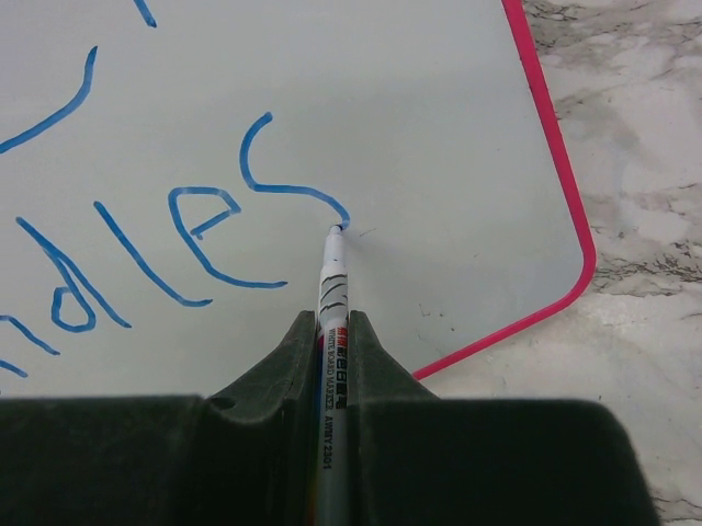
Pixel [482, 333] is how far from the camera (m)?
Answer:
about 0.215 metres
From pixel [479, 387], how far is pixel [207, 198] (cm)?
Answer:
about 17.0 centimetres
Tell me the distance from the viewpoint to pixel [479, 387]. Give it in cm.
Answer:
about 23.5 centimetres
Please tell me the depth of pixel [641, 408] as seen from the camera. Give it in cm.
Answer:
about 21.5 centimetres
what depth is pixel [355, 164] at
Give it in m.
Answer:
about 0.173 metres
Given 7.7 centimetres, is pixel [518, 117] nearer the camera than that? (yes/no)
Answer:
no
